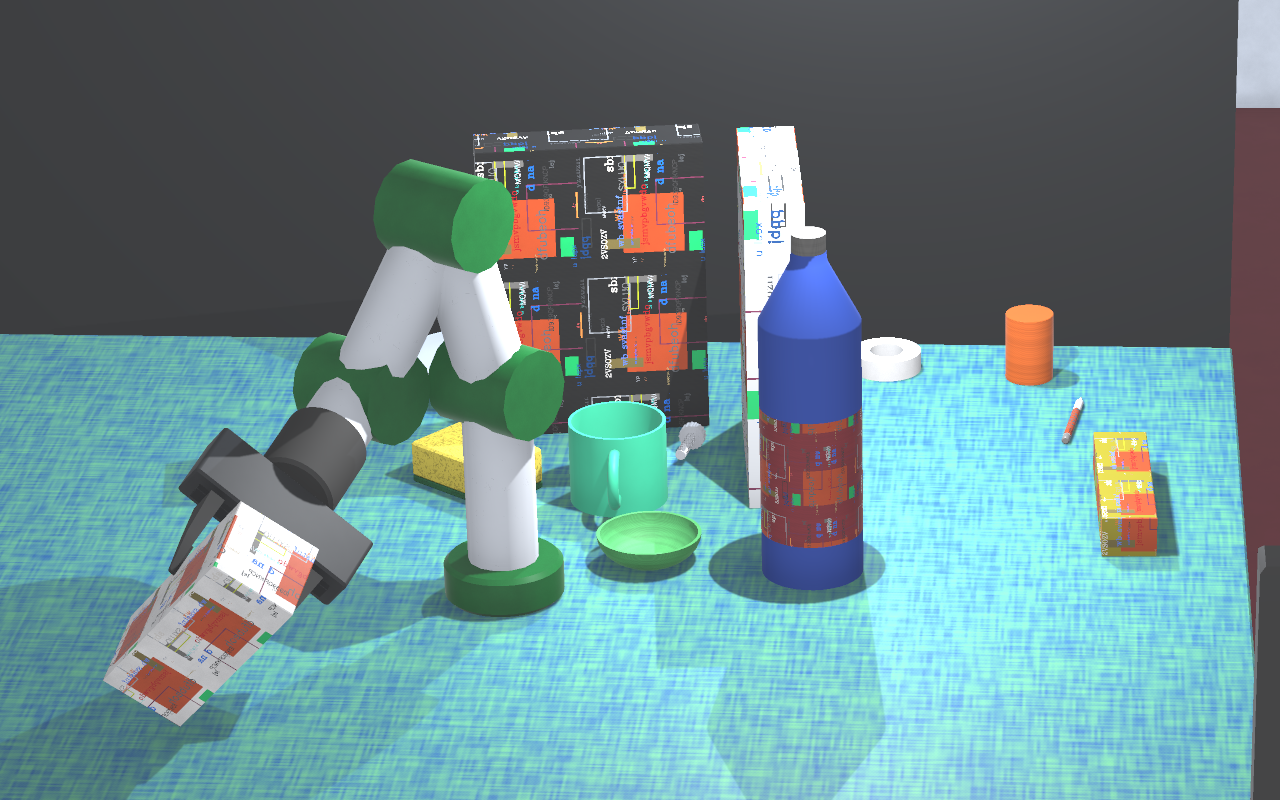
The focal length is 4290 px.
Input: I'd like the distance from the camera to the box at (609, 261).
A. 20.3 m B. 3.9 m C. 11.8 m D. 6.8 m
Output: B
Input: The bolt at (690, 439) is how far from the camera?
A. 6.0 m B. 4.0 m C. 9.0 m
Output: B
Input: Distance of the bolt at (690, 439) relative to the cylinder at (1029, 345)?
A. 0.2 m B. 0.4 m C. 0.8 m D. 0.5 m
Output: B
Input: Tell me the distance from the viewpoint to pixel (506, 624).
A. 0.8 m B. 3.6 m C. 1.7 m D. 0.4 m
Output: B
Input: the camera and the mug at (617, 458) less than 7.9 m apart?
A. No B. Yes
Output: B
Input: Calculate the distance from pixel (693, 352) to pixel (1190, 332).
A. 0.4 m B. 0.8 m
Output: B
Input: I need the actual distance from the mug at (617, 458) to pixel (836, 515), not the on-screen one.
Output: 0.2 m.
Input: Which is farther away in this picture, the cylinder at (1029, 345) or pixel (312, 578)?
A. pixel (312, 578) B. the cylinder at (1029, 345)
Output: B
